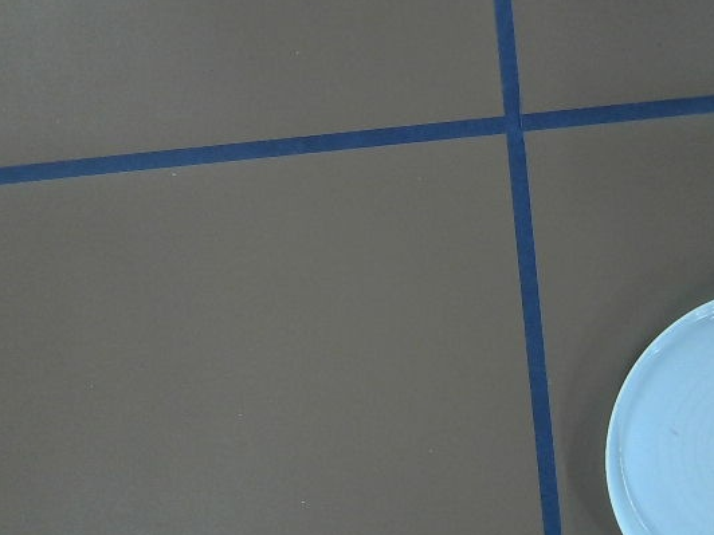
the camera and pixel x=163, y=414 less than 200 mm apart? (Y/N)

N

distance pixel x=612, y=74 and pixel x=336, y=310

210 mm

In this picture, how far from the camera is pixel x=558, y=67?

It's roughly 361 mm from the lens.

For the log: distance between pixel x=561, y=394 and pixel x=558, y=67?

Roughly 189 mm in a straight line.

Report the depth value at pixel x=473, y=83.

365 mm, roughly.

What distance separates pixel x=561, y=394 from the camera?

About 359 mm.

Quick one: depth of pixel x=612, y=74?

Around 358 mm.

